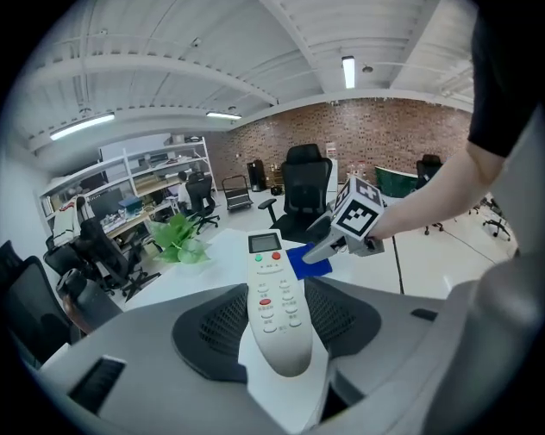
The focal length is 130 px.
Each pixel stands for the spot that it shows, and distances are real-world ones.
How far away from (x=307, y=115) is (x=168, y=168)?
3897 millimetres

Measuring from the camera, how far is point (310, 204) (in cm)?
127.0

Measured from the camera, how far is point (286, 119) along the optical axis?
3372 millimetres

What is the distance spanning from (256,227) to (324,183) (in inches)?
56.03

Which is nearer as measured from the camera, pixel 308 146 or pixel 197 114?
pixel 308 146

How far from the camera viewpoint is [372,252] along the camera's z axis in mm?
230

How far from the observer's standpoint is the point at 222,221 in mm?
2608

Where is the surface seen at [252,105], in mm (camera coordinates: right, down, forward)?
(-648, -3478, 3266)

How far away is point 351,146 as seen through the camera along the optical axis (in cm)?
293.0

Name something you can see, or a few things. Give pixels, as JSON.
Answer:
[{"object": "remote", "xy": [275, 297]}]

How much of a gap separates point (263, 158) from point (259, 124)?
1.161m

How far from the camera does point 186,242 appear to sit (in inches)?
11.49

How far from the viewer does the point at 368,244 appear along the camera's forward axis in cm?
22.9

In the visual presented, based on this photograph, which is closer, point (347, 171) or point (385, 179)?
point (385, 179)

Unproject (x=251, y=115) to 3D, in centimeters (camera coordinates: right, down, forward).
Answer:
(-73.2, -344.5, 371.0)

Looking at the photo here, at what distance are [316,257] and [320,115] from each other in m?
4.145

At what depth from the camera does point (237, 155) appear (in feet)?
15.157

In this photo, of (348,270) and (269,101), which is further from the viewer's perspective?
(269,101)
